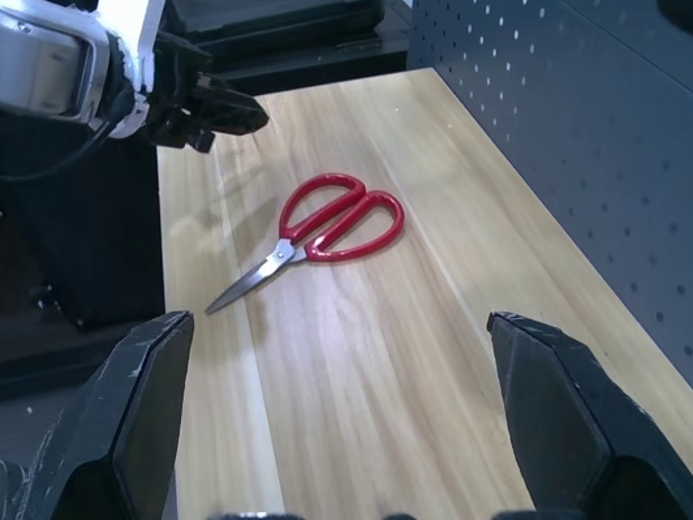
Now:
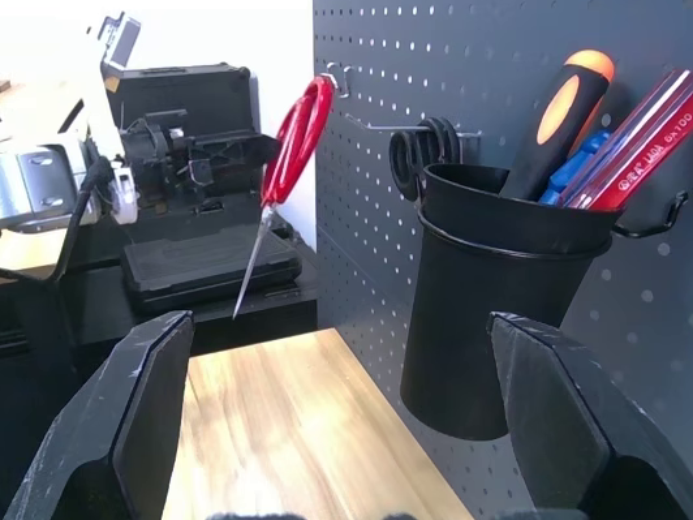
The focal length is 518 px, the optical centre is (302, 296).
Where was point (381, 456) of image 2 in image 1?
[492, 218]
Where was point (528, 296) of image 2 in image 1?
out of view
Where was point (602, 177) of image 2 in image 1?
out of view
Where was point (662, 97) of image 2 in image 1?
out of view
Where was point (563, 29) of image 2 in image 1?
out of view
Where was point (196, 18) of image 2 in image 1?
out of view
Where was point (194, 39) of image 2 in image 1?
out of view
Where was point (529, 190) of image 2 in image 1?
out of view
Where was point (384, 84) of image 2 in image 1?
out of view
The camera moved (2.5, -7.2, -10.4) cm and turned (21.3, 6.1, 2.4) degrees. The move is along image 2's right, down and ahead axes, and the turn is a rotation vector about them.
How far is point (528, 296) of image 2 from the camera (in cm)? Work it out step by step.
Match in image 1: out of view, so can't triangulate
Depth ≈ 20.7 cm
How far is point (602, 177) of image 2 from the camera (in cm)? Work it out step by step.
Match in image 1: out of view, so can't triangulate
Depth ≈ 20.7 cm
